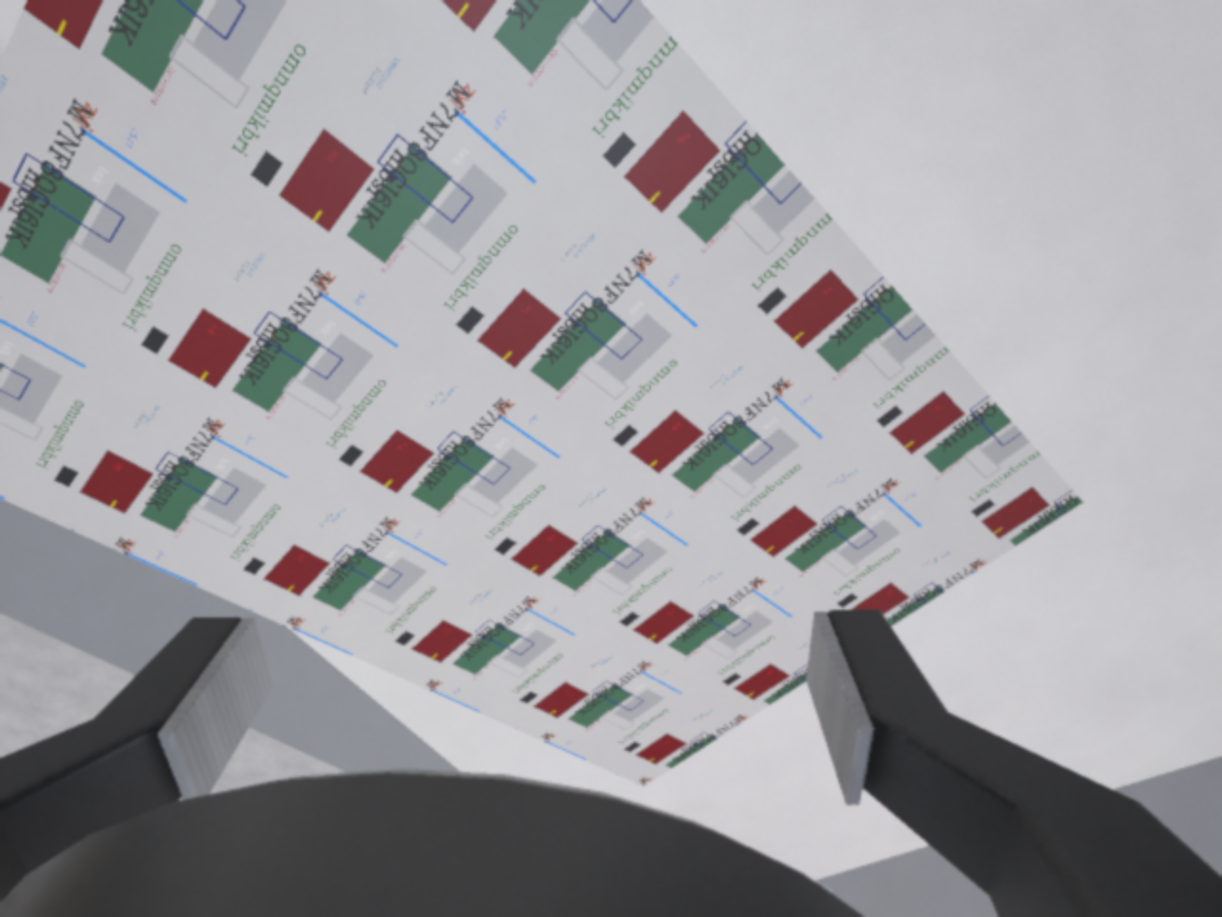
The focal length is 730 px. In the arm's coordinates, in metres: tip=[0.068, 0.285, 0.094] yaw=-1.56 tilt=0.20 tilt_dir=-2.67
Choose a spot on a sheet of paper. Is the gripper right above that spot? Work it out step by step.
Sheet of paper: at (474, 356)
Going straight down, the gripper lands at: (534, 334)
Gap right in the picture ≈ -0.016 m
Gap up in the picture ≈ -0.005 m
Picture right, in the arm's axes = (cos(yaw), sin(yaw)) = (cos(-1.56), sin(-1.56)) = (0.011, -1.000)
Picture up, in the arm's axes = (-sin(yaw), cos(yaw)) = (1.000, 0.011)
Move = gap right × picture right + gap up × picture up = -0.016 × (0.011, -1.000) + (-0.005) × (1.000, 0.011) = (-0.005, 0.016) m
Goal = tip + move = (0.068, 0.285) + (-0.005, 0.016) = (0.063, 0.301) m
Length of the move = √((-0.005)² + 0.016²) = 0.017 m
Lined up (within 0.02 m)? 0.017 < 0.02, so yes
